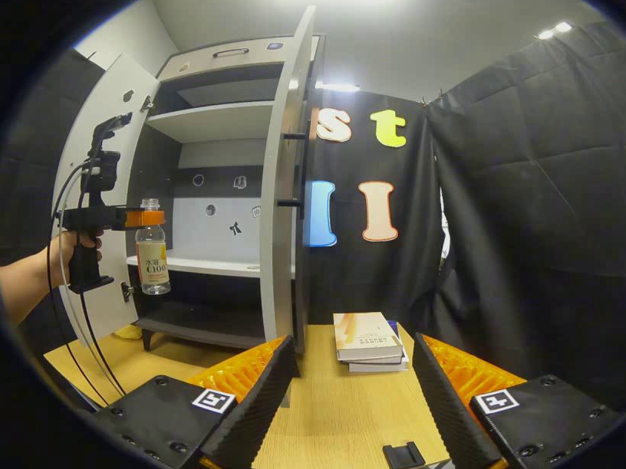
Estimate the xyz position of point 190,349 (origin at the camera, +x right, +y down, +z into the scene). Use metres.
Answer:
(-0.414, 0.411, 0.635)

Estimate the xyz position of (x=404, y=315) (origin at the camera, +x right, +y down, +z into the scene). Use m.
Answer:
(0.430, 0.449, 1.061)

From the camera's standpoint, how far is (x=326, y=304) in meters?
1.04

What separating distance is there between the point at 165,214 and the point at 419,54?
163.4cm

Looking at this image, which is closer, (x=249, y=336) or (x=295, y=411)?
(x=295, y=411)

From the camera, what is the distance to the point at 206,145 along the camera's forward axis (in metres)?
0.79

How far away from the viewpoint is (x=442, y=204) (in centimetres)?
105.4

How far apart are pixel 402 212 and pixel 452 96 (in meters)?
0.75

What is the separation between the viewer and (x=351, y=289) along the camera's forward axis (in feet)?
3.44

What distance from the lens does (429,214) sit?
1.06m

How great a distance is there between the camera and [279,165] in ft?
0.99

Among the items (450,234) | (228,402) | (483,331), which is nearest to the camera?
(228,402)

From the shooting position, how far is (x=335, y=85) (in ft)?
4.02

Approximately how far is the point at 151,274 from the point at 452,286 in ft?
3.64

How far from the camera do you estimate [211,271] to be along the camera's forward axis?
1.768 feet

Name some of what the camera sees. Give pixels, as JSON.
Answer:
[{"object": "tabletop", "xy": [340, 421]}]

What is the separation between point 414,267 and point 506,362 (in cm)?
65.4

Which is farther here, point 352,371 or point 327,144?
point 327,144
